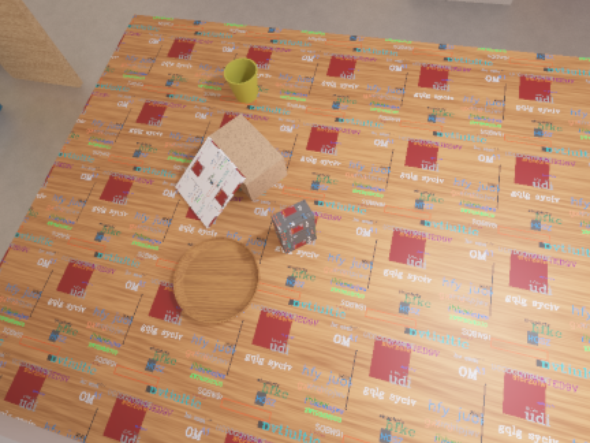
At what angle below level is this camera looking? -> 66°
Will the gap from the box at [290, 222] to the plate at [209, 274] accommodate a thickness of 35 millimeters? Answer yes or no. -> yes
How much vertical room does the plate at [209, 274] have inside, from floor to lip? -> 11 millimeters
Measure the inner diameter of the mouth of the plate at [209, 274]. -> 155 millimeters
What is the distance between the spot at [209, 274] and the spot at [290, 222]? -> 198 millimeters
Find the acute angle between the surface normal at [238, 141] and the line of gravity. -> 0°
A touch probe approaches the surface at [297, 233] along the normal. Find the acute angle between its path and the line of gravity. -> 90°
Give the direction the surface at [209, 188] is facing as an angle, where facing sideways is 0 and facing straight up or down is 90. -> 55°
